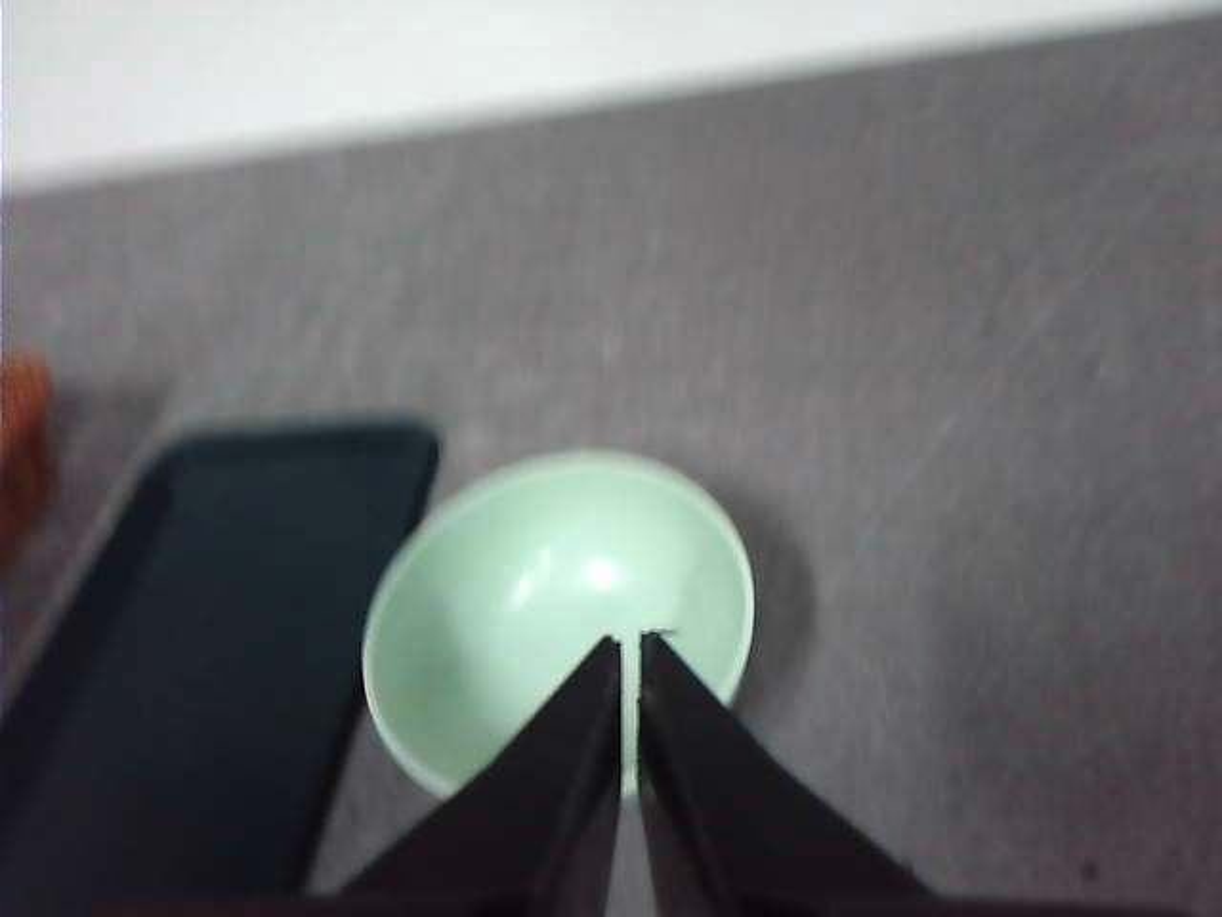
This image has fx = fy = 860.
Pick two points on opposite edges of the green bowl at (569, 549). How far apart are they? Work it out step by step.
True size ≈ 13.8 cm
Edge pixels: (367, 626), (750, 622)
Apparent size = √((750 − 367)² + (626 − 622)²) = 383 px
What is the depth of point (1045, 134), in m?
0.521
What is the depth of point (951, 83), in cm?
58.1
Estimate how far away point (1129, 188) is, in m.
0.473
